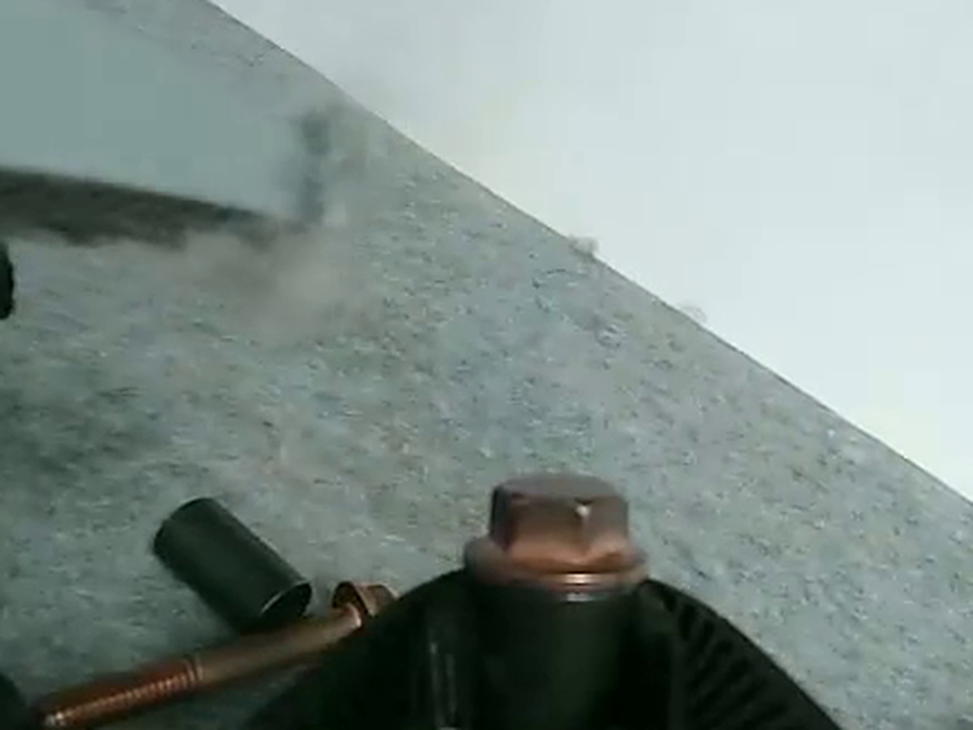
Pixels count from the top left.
Straight-line distance, the loose sleeve @ (x=230, y=564) to the loose bolt @ (x=208, y=659): 0.9 inches.
Physically, the loose sleeve @ (x=230, y=564) is about 1.5 inches in length.
The depth of the loose bolt is 8.2 inches.
The depth of the loose sleeve @ (x=230, y=564) is 8.9 inches.
